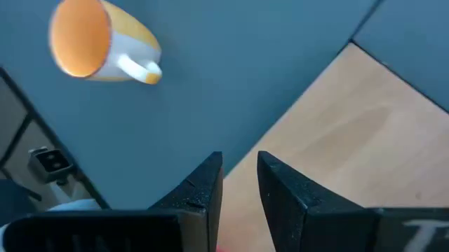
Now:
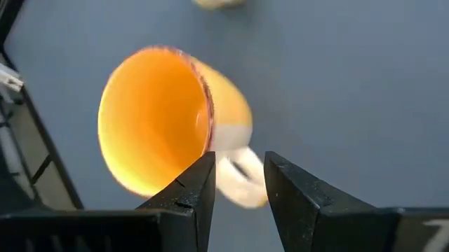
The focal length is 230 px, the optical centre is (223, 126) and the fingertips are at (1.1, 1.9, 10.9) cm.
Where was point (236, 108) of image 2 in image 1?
[133, 27]
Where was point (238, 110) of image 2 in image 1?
[135, 29]
